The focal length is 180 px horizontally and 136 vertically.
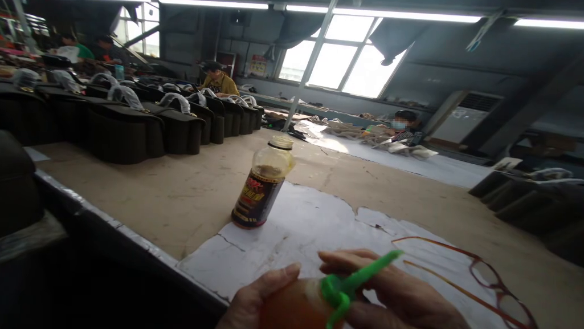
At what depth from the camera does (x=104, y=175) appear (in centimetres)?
36.4

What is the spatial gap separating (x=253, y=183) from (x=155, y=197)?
0.225 meters

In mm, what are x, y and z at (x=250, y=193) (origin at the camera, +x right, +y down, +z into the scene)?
(-70, 65, 303)

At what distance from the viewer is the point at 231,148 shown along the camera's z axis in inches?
27.10

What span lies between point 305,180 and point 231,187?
24.8 cm

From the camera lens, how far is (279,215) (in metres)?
0.398

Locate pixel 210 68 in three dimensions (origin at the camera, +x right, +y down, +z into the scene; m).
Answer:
(-0.926, -1.460, 1.905)

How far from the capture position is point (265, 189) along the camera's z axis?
29.6 centimetres

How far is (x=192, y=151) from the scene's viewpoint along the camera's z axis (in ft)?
1.847

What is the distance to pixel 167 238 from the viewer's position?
0.269 meters

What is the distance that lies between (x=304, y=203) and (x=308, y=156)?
38.3 cm

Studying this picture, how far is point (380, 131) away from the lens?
1.792 m

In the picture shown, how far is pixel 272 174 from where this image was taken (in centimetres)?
28.2

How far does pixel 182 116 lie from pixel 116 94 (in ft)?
0.579

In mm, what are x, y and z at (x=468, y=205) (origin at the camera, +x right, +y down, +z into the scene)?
(620, 189, 741)

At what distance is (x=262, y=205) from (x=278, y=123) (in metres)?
0.917

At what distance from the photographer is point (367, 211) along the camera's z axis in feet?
1.683

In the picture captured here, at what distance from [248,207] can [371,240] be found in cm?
27.3
